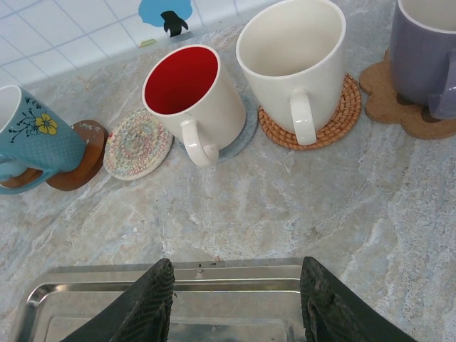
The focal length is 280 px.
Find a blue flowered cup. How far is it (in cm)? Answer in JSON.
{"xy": [32, 135], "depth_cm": 30.7}
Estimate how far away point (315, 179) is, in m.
0.266
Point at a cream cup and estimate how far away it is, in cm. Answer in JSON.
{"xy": [293, 60], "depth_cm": 26.4}
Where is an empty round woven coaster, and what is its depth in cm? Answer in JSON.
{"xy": [137, 144], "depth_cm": 36.2}
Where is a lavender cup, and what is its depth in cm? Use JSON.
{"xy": [425, 50], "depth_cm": 19.8}
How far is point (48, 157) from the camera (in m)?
0.335
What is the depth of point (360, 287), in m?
0.218
